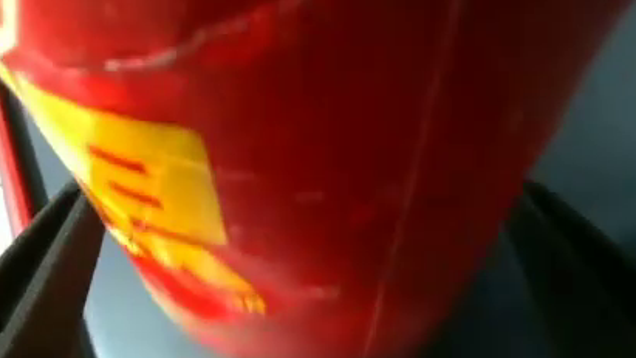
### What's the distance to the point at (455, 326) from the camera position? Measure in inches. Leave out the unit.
6.9

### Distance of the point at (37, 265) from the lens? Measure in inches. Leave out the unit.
3.4

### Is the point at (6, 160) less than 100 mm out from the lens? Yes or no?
no

